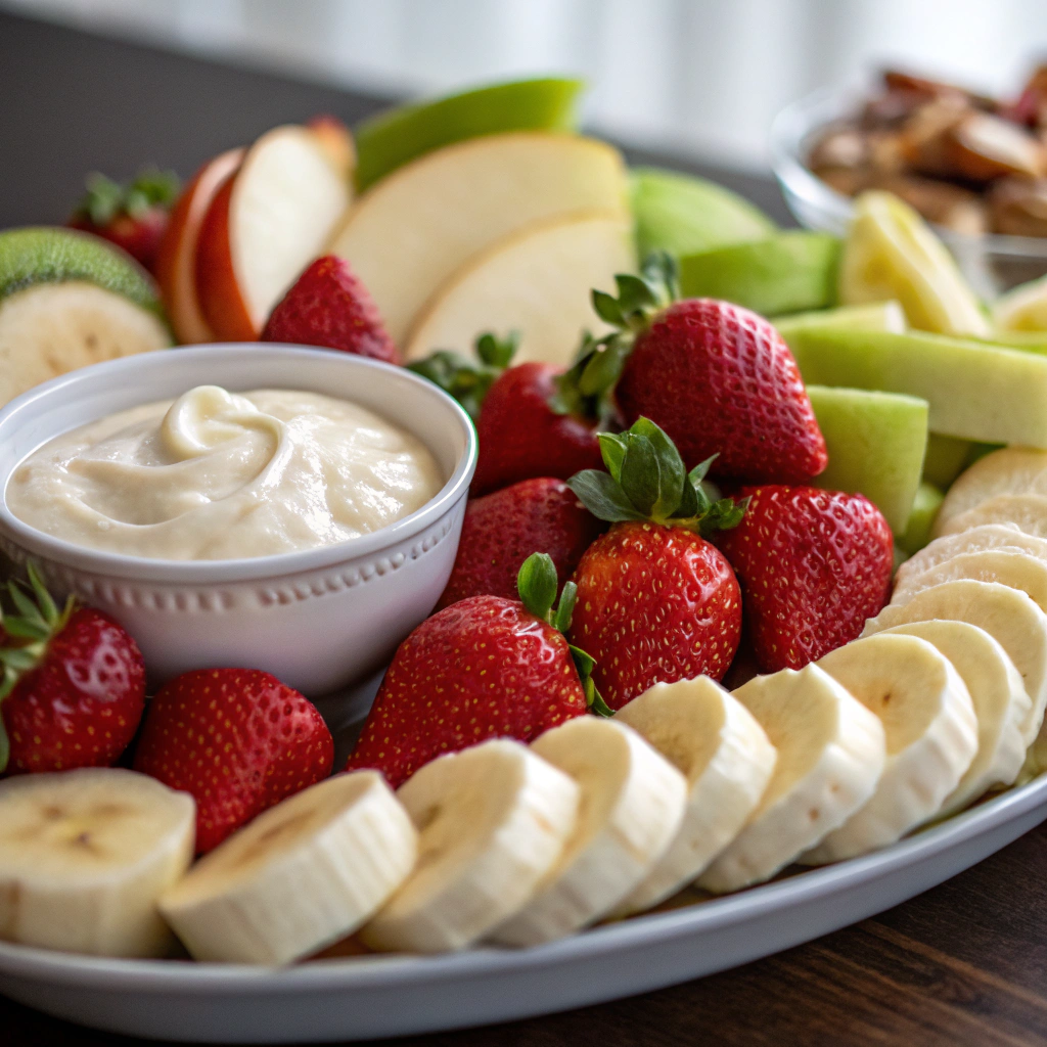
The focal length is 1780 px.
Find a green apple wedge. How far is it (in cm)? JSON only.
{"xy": [461, 123], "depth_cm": 41.9}
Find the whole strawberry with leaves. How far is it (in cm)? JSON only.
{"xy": [653, 568], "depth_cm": 27.6}
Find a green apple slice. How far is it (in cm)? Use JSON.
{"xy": [468, 212], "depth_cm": 40.6}
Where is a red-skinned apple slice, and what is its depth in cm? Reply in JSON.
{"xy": [265, 230], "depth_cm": 38.5}
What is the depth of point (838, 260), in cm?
37.8
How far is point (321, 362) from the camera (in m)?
0.30
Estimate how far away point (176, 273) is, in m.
0.38
